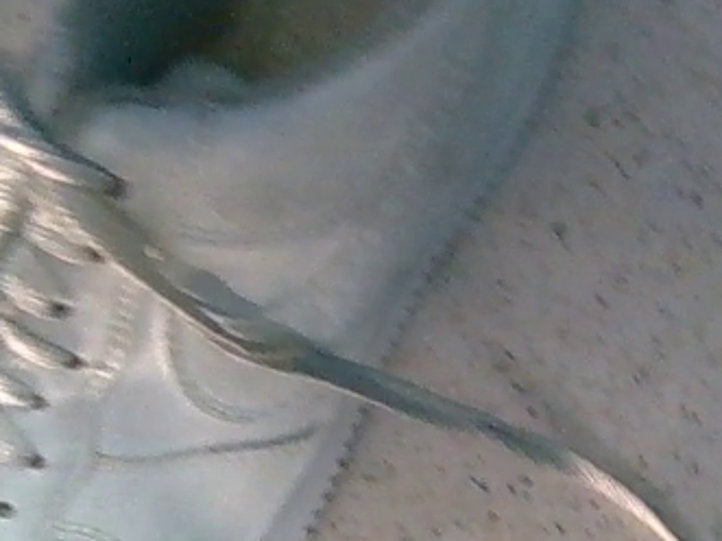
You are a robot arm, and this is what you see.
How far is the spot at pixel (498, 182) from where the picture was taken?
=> approx. 22.8 cm
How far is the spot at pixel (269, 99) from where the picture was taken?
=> approx. 14.5 cm
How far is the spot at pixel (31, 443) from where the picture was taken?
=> approx. 16.7 cm
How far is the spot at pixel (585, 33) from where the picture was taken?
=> approx. 23.0 cm
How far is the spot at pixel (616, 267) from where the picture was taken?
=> approx. 21.9 cm
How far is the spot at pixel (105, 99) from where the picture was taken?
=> approx. 13.6 cm
